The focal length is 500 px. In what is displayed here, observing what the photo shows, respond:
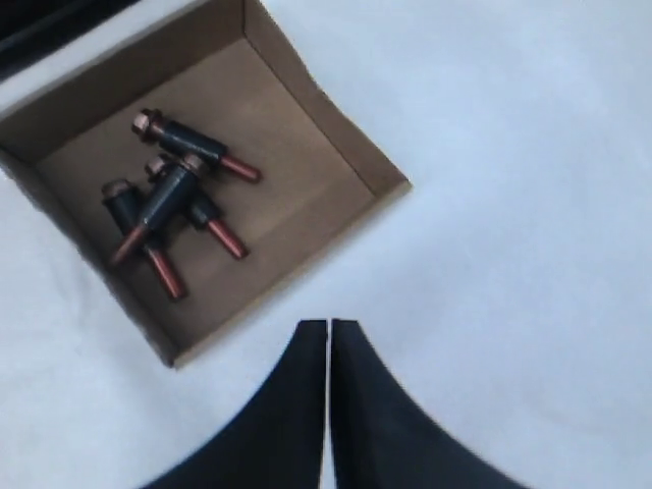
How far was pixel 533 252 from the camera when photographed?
1.020 ft

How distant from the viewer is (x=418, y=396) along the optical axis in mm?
286

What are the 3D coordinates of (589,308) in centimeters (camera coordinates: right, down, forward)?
(16.1, 5.3, 31.2)

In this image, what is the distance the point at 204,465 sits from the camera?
6.3cm

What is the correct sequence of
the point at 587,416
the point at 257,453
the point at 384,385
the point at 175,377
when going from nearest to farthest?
the point at 257,453 → the point at 384,385 → the point at 175,377 → the point at 587,416

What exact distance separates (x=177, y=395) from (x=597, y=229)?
269 millimetres

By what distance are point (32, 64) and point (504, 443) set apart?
1.111 ft

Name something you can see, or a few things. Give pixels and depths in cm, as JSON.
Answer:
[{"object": "open brown cardboard box", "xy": [326, 113], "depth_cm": 27.6}, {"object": "white-clothed counter", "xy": [530, 204], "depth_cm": 31.5}]

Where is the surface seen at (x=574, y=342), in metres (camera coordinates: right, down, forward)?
(0.149, 0.073, 0.307)

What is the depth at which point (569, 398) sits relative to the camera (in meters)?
0.301

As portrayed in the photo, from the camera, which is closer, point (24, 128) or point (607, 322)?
point (24, 128)

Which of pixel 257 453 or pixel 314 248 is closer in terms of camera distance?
pixel 257 453

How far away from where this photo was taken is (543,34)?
336mm

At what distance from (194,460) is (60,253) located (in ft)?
0.772

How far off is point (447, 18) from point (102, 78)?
0.694 ft

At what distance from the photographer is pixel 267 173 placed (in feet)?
0.948

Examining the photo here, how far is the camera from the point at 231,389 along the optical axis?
0.270 meters

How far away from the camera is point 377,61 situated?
0.313 metres
